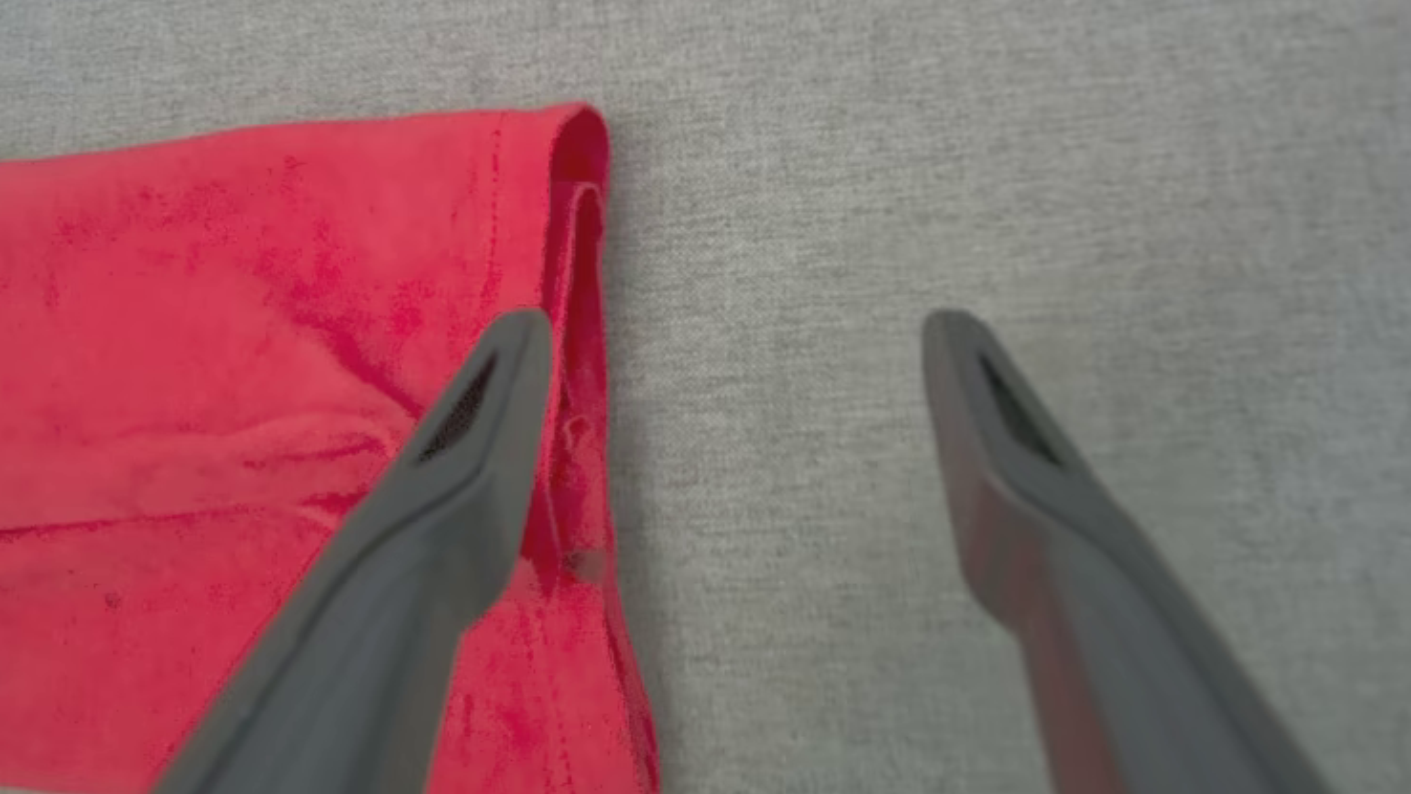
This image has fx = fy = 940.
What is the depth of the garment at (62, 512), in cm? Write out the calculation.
Real size ~ 13.9 cm
Edge pixels: (41, 161), (80, 793)
Size in pixels = sqrt((80 - 41)**2 + (793 - 161)**2) = 633 px
Distance = focal length * real size / size in pixels = 940 * 13.9 / 633 = 20.6 cm
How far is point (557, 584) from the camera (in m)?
0.168
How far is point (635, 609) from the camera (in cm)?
17.5
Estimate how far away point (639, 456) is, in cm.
17.8
